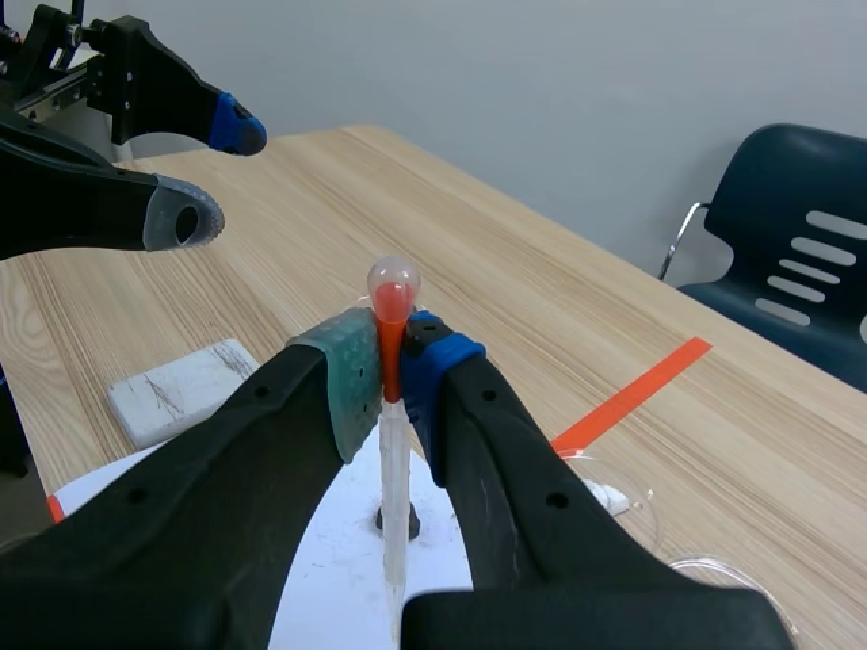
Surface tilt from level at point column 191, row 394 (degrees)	3 deg
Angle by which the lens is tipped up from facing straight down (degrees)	51 deg
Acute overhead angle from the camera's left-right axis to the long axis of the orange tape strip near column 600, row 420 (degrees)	40 deg
